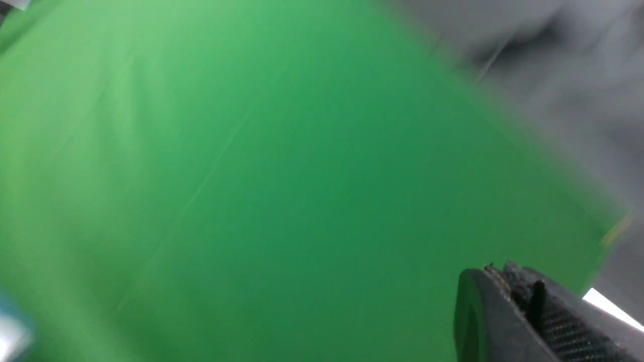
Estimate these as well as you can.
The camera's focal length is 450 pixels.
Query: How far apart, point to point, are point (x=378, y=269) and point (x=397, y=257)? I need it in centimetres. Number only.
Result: 3.6
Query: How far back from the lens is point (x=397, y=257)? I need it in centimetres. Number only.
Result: 74.0
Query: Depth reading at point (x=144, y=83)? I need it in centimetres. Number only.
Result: 73.4
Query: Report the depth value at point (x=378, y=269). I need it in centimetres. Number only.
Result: 74.0
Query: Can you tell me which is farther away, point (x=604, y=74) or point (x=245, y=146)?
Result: point (x=604, y=74)
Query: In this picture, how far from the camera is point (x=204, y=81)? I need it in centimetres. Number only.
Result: 72.8
